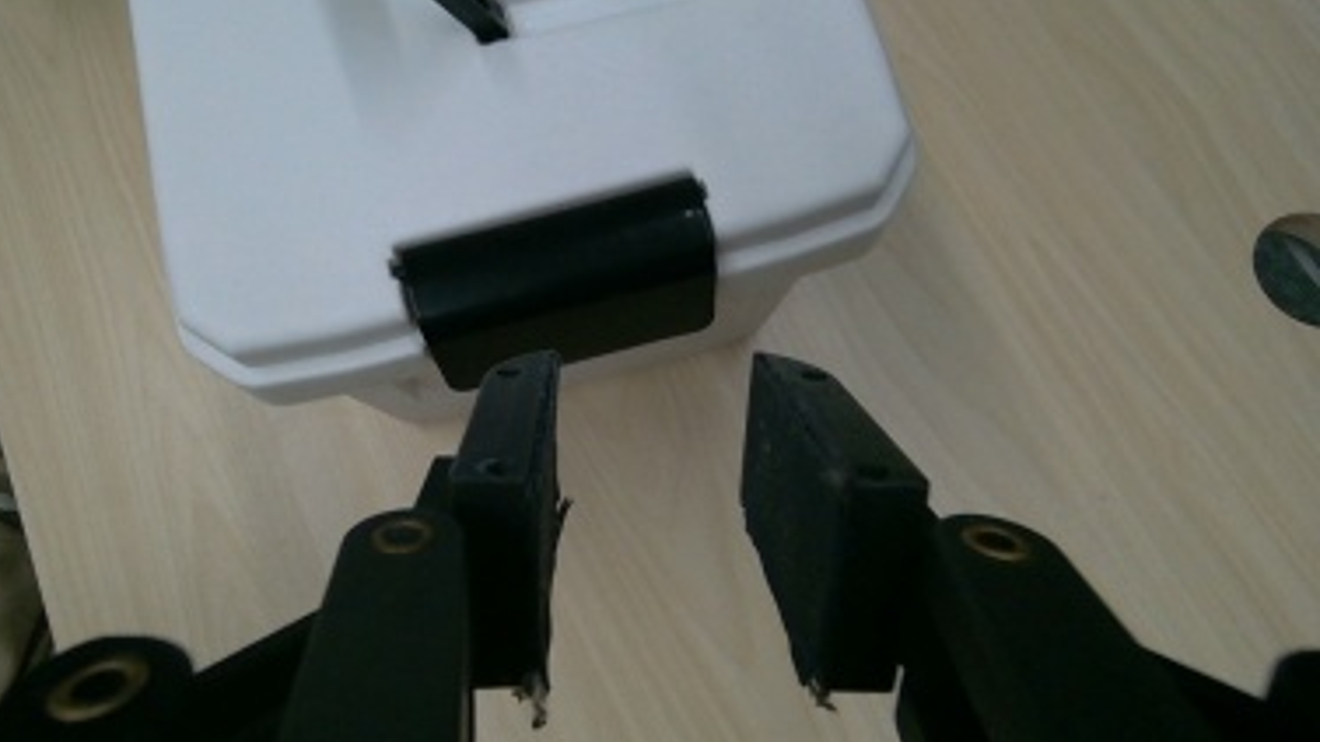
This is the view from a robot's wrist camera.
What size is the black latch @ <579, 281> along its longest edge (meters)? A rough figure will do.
0.07

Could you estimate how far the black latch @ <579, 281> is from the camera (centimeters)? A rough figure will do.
17

